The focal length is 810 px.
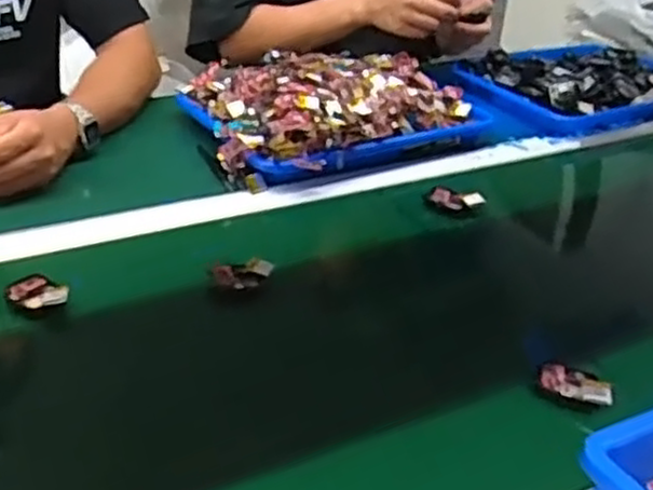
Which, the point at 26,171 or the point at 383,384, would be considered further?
the point at 383,384

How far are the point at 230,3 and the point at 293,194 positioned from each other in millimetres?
447

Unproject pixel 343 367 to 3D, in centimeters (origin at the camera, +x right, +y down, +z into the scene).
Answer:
(2.8, 20.3, 136.4)

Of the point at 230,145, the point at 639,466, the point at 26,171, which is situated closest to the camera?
the point at 639,466

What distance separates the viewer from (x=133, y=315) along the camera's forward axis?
4.630 feet

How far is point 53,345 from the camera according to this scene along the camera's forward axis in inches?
53.99

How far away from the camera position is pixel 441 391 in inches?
51.30

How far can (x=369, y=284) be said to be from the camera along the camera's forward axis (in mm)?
1337

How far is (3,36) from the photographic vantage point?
3.239ft

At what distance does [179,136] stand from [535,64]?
54.5cm

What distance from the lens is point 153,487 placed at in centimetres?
142.3

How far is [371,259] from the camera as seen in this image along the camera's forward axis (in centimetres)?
133.1

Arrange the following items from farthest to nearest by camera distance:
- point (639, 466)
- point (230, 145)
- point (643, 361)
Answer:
point (643, 361), point (230, 145), point (639, 466)

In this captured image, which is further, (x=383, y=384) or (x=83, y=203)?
(x=383, y=384)

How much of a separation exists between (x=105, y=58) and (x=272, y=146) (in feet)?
0.892

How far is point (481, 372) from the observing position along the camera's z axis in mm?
1289

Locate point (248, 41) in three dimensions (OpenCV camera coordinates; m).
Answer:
(-0.115, -0.301, 1.172)

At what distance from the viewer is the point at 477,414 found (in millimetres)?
729

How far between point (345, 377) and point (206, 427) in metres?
0.268

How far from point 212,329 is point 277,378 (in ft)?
0.463

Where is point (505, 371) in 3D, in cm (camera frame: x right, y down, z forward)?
(27.4, 19.4, 128.1)

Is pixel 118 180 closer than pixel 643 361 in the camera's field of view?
Yes

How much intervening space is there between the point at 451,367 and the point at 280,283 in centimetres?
31.5
